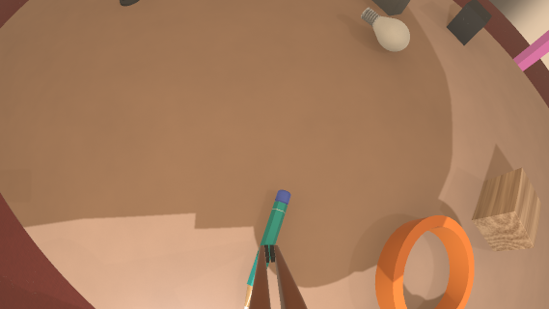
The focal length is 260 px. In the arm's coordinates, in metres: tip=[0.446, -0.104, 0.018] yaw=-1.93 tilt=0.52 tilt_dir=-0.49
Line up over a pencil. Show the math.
Pencil: at (269, 235)
Going straight down, the gripper lands at: (268, 247)
Error right in the picture ≈ 0.000 m
Error up in the picture ≈ 0.009 m
Picture right, in the arm's axes = (cos(yaw), sin(yaw)) = (cos(-1.93), sin(-1.93)) = (-0.352, -0.936)
Picture up, in the arm's axes = (-sin(yaw), cos(yaw)) = (0.936, -0.352)
Move = error right × picture right + error up × picture up = 0.000 × (-0.352, -0.936) + 0.009 × (0.936, -0.352) = (0.008, -0.003) m
New position = tip + move = (0.446, -0.104) + (0.008, -0.003) = (0.454, -0.107) m
Distance to move = √(0.008² + (-0.003)²) = 0.009 m
Lined up before the move (within 0.02 m)? 0.009 < 0.02, so yes
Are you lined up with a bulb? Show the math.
Bulb: at (388, 30)
Going straight down, the gripper lands at: (268, 247)
Error right in the picture ≈ 0.123 m
Error up in the picture ≈ 0.197 m
Picture right, in the arm's axes = (cos(yaw), sin(yaw)) = (cos(-1.93), sin(-1.93)) = (-0.352, -0.936)
Picture up, in the arm's axes = (-sin(yaw), cos(yaw)) = (0.936, -0.352)
Move = error right × picture right + error up × picture up = 0.123 × (-0.352, -0.936) + 0.197 × (0.936, -0.352) = (0.141, -0.184) m
New position = tip + move = (0.446, -0.104) + (0.141, -0.184) = (0.587, -0.288) m
Distance to move = √(0.141² + (-0.184)²) = 0.232 m
Lined up (within 0.02 m)? 0.232 ≥ 0.02, so no
